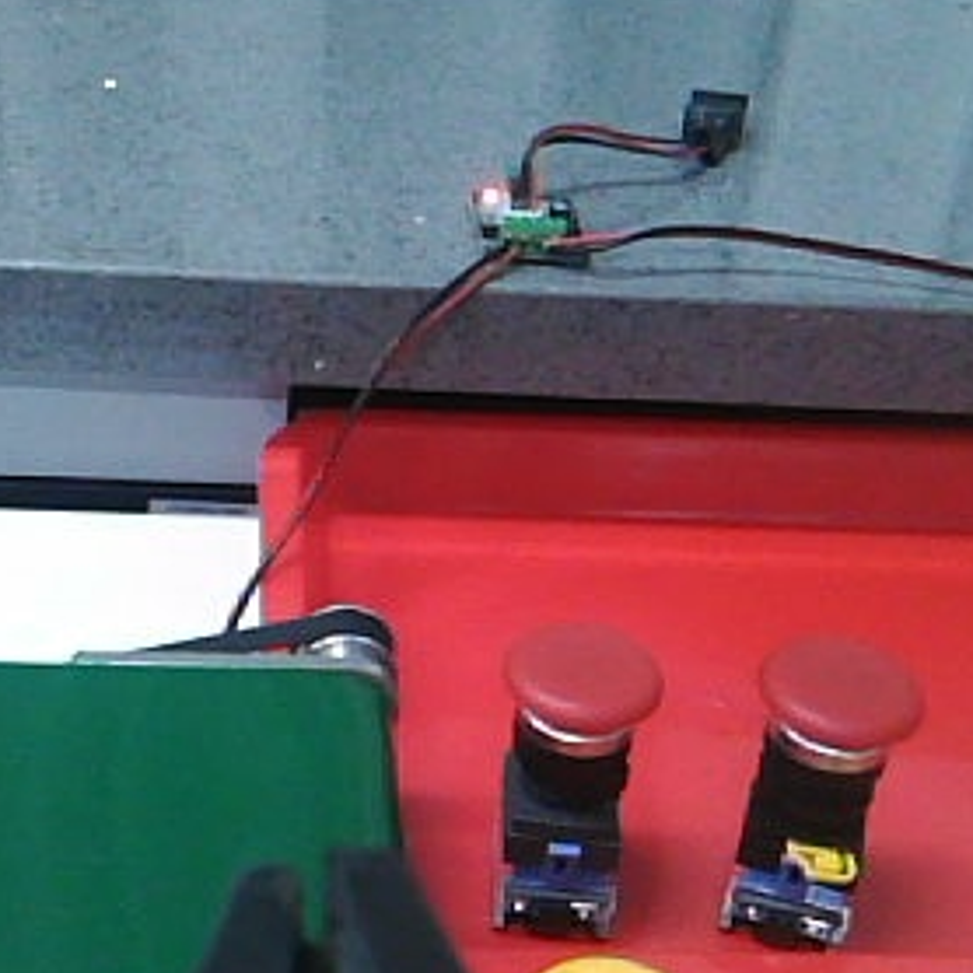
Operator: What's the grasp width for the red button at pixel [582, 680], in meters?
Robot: Maybe 0.037m.
